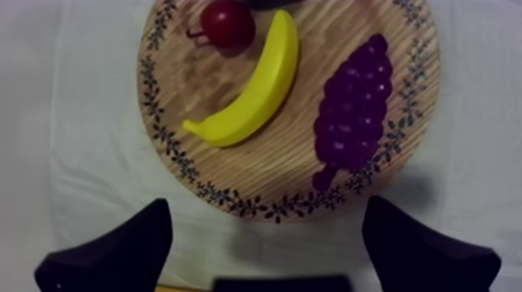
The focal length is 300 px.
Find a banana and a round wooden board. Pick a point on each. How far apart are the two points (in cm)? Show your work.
Banana: at (232, 123), depth: about 27.5 cm
Round wooden board: at (248, 178), depth: about 30.7 cm
Offset in the image plane: about 5.5 cm
Depth offset = 30.7 - 27.5 = 3.2 cm
Total distance = sqrt(offset in the image plane^2 + depth offset^2) = sqrt(5.5^2 + 3.2^2) = 6.4 cm
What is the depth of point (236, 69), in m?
0.305
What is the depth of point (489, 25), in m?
0.214
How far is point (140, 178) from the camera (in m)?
0.362
